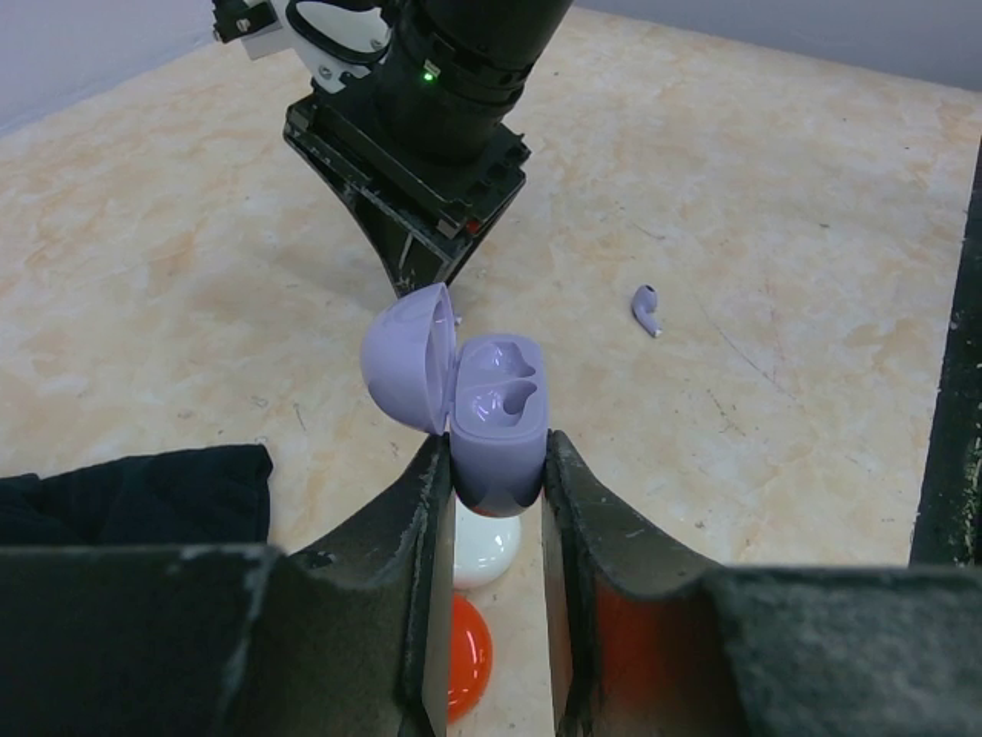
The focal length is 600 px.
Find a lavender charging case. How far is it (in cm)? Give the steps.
Pixel: (488, 390)
Endpoints: (395, 304), (542, 470)
Size in pixels = √((542 - 395)² + (470 - 304)²) = 222 px
Real size ≈ 4.6 cm
Distance from the camera = focal length · real size / size in pixels = 600 · 4.6 / 222 = 12.4 cm
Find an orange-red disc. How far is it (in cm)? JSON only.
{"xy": [471, 648], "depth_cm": 22.4}
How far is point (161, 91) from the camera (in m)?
0.55
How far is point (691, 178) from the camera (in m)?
0.46
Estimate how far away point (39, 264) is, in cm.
39.1
